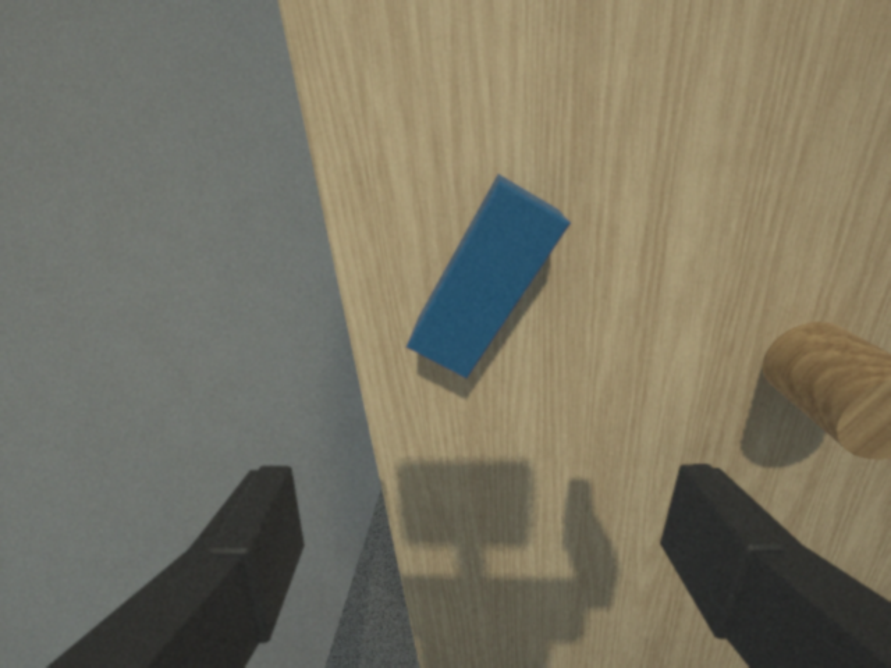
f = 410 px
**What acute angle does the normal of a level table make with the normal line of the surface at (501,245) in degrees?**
0

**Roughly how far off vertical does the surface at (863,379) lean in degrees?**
0

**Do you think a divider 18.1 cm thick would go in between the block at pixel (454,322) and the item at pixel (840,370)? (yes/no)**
No.

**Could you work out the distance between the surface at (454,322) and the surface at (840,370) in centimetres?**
12.8

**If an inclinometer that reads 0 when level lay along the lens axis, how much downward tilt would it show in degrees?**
64

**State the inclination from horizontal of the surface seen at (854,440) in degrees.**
0

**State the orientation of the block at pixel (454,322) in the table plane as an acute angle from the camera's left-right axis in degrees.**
62

